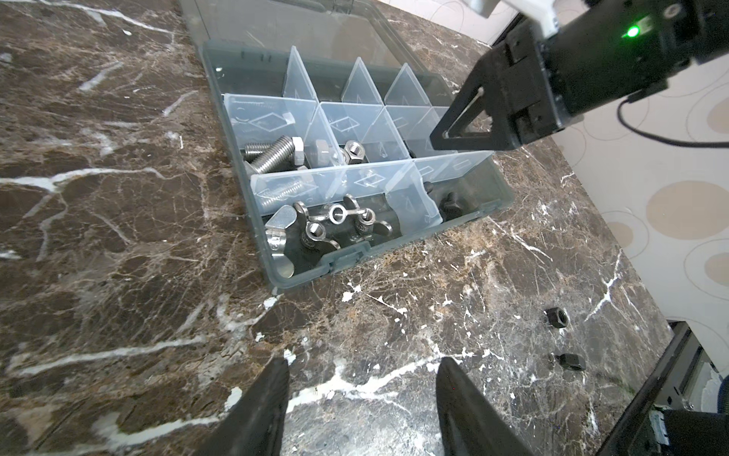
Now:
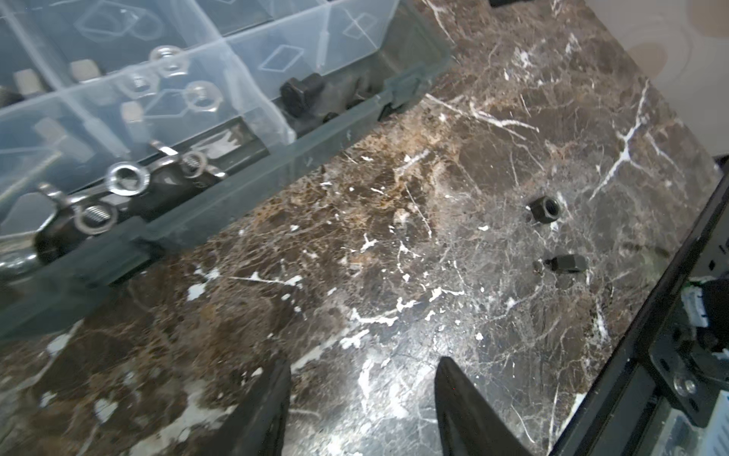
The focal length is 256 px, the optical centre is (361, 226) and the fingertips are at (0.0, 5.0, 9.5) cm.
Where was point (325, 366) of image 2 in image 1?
[416, 379]
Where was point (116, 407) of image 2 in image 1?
[295, 358]
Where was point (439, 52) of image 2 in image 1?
[505, 194]
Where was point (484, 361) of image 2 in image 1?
[515, 416]
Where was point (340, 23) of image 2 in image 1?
[455, 162]
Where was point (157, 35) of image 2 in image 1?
[350, 134]
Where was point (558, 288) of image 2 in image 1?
[564, 379]
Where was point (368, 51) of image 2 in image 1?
[456, 176]
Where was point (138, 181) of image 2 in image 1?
[341, 217]
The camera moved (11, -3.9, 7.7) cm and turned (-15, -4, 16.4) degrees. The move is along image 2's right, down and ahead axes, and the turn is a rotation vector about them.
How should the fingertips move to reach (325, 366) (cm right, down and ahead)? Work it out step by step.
Match in image 1: (416, 379)
Lens distortion: small
With the camera's turn undone = (416, 379) rotated by (15, 4, -16.4) degrees = (457, 280)
Disparity in x = 457 − 325 = 132 px
Pixels from centre = 457 − 361 = 96 px
Depth = (focal length × move right − pixels from centre × move ahead) / disparity = (256 × 11 − 96 × 7.7) / 132 = (2816 − 739.2) / 132 = 2076.8 / 132 = 15.7 cm
Right of the camera ≈ -2.2 cm
Down from the camera ≈ 8.0 cm
Offset = (right, down, depth) − fingertips = (-2.2, 8.0, 15.7) − (0.0, 5.0, 9.5) = (-2.2, 3.0, 6.2) cm
Would closing now pinch that exact spot? no
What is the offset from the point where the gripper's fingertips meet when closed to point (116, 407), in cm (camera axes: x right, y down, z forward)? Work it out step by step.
Match in image 1: (295, 358)
Lens distortion: small
With the camera's turn undone = (295, 358) rotated by (15, 4, -16.4) degrees = (346, 291)
Disparity in x = 346 − 116 = 230 px
Pixels from centre = 346 − 361 = -15 px
Depth = (focal length × move right − pixels from centre × move ahead) / disparity = (256 × 11 − (-15) × 7.7) / 230 = (2816 − (-115.5)) / 230 = 2931.5 / 230 = 12.7 cm
Right of the camera ≈ -12.2 cm
Down from the camera ≈ 8.4 cm
Offset = (right, down, depth) − fingertips = (-12.2, 8.4, 12.7) − (0.0, 5.0, 9.5) = (-12.2, 3.4, 3.2) cm
Would closing now pinch that exact spot? no
